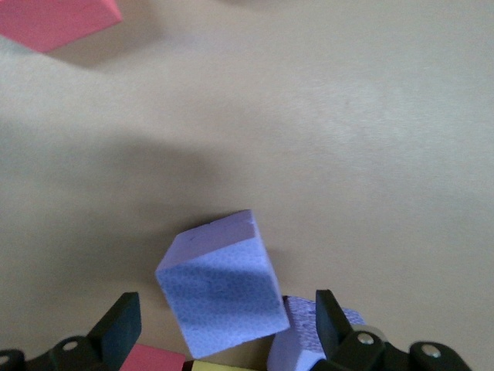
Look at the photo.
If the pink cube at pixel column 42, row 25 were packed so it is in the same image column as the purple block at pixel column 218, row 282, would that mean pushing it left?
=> no
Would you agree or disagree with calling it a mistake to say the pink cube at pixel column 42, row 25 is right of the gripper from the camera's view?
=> agree
